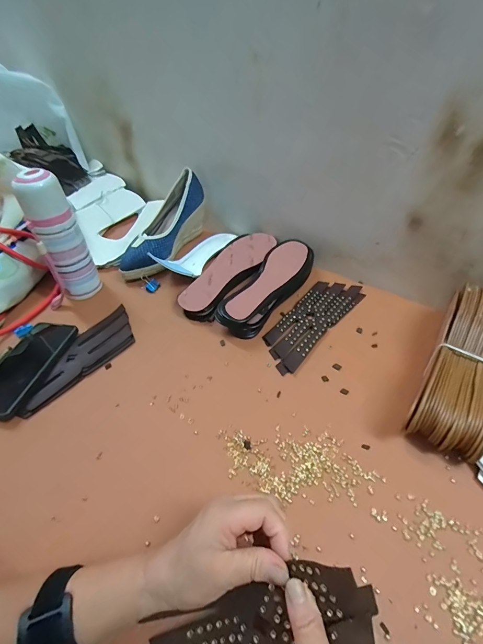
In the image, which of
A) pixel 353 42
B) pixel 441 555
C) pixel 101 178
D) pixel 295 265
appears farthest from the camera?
pixel 101 178

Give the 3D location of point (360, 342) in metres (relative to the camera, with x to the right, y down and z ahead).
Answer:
(0.183, 0.032, 0.499)

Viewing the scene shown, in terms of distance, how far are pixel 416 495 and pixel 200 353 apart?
319 mm

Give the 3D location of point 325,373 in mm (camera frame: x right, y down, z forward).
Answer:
(118, 73, 459)

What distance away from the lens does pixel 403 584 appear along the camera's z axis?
30.0 cm

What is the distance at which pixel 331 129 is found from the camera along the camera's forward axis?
478 millimetres

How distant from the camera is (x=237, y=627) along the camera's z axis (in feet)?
0.833

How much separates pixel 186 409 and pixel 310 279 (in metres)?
0.314

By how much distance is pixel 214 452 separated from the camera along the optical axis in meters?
0.385

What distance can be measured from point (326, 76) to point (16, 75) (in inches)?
27.19

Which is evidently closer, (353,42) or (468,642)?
(468,642)

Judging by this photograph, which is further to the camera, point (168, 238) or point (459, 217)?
point (168, 238)

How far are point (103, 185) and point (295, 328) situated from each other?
57.8 centimetres

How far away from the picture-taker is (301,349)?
0.483 meters

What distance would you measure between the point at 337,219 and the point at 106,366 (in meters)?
0.442

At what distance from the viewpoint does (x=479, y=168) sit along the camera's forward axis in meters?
0.406

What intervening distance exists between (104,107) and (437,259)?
2.290 feet

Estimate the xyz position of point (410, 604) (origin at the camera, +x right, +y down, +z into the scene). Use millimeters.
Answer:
(151, 252, 290)

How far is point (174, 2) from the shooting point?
60.6 centimetres

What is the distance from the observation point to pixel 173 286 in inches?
23.61

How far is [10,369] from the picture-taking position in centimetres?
61.3

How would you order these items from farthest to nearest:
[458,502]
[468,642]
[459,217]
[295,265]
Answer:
[295,265], [459,217], [458,502], [468,642]

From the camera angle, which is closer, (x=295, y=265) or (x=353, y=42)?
(x=353, y=42)
